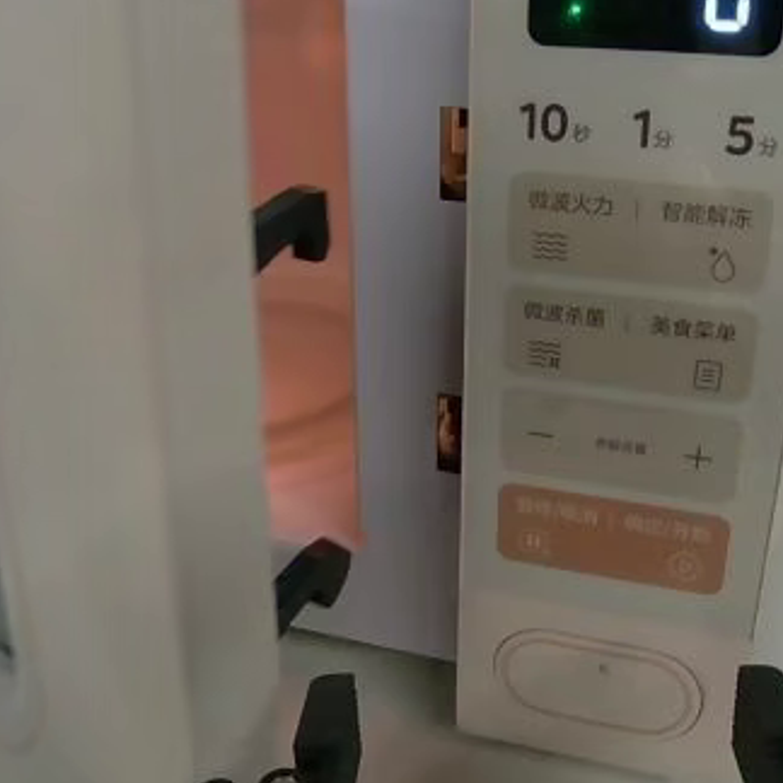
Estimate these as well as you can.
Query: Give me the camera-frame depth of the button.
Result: Roughly 26.1 centimeters.
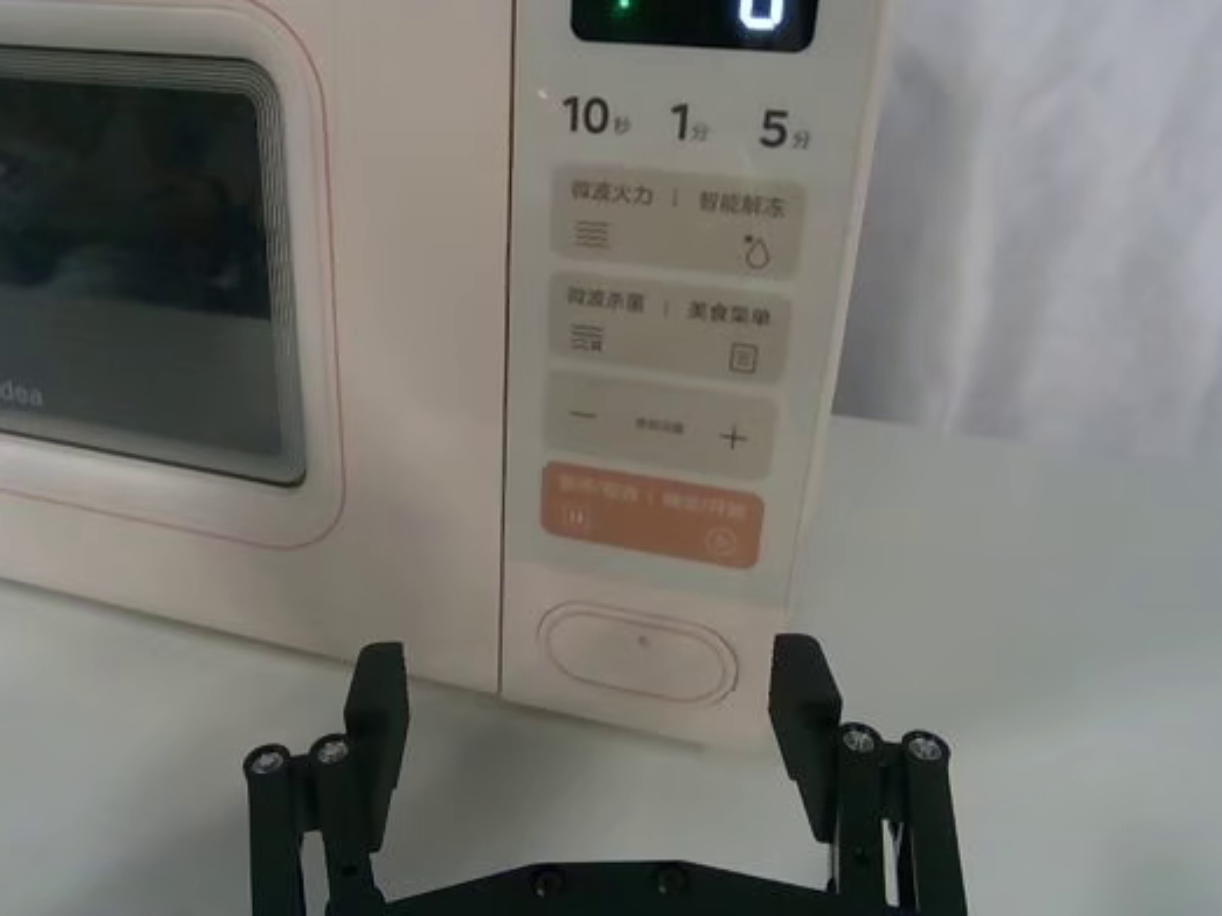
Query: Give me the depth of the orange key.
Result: Roughly 24.4 centimeters.
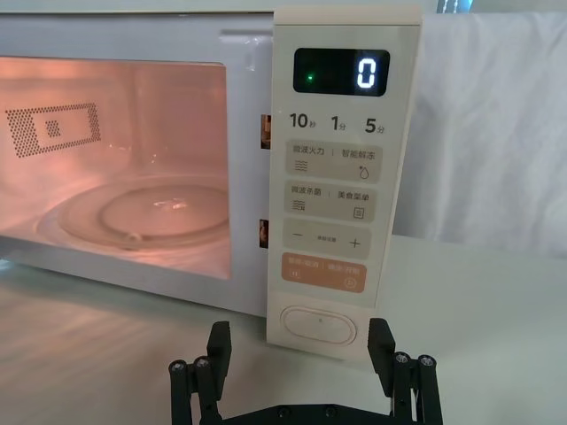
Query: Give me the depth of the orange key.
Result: Roughly 24.4 centimeters.
